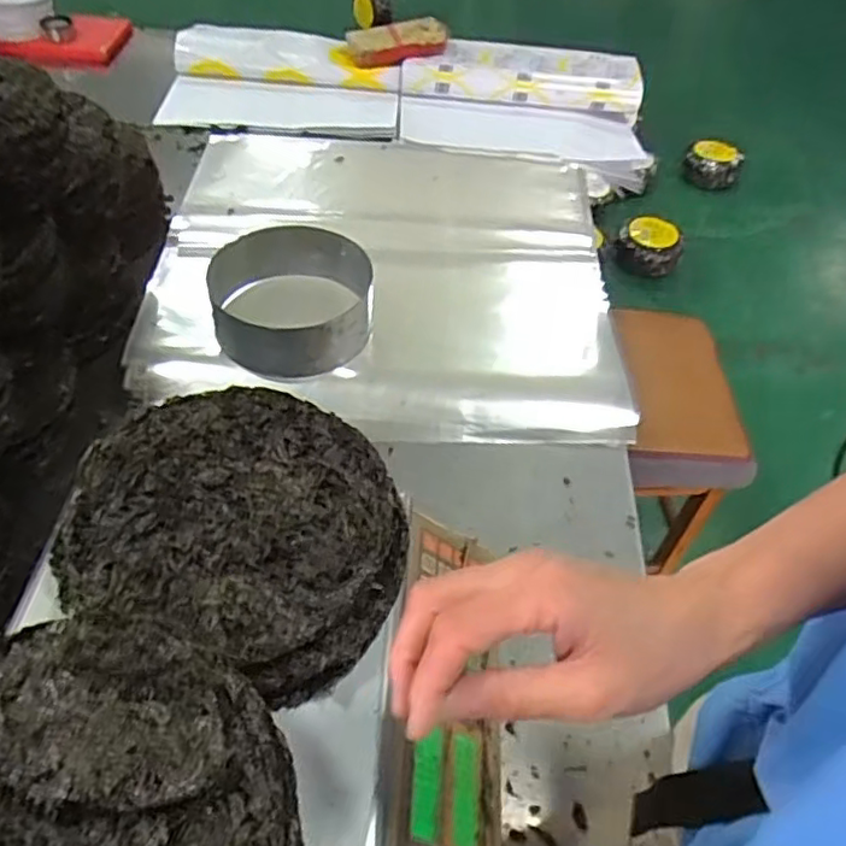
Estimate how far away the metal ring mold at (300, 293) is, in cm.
84.2
